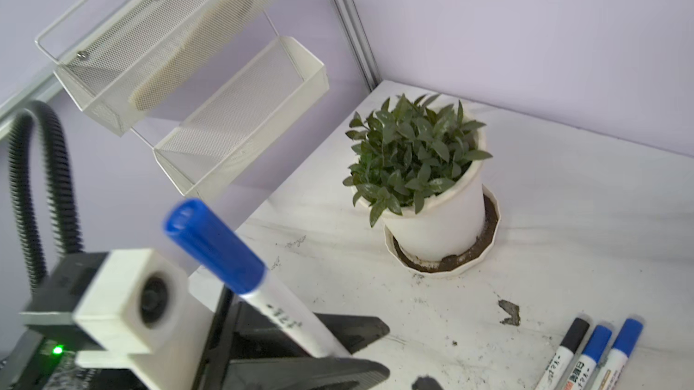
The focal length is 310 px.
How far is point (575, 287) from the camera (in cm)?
35.1
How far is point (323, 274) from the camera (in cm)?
53.0
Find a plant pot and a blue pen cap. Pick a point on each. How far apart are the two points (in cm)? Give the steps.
Plant pot: pixel (439, 232), depth ≈ 37.0 cm
Blue pen cap: pixel (596, 346), depth ≈ 30.7 cm
Offset across the image ≈ 16.9 cm
Depth offset = 37.0 − 30.7 = 6.3 cm
Straight-line distance = √(offset across the image² + depth offset²) = √(16.9² + 6.3²) = 18.0 cm
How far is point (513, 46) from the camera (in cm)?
45.4
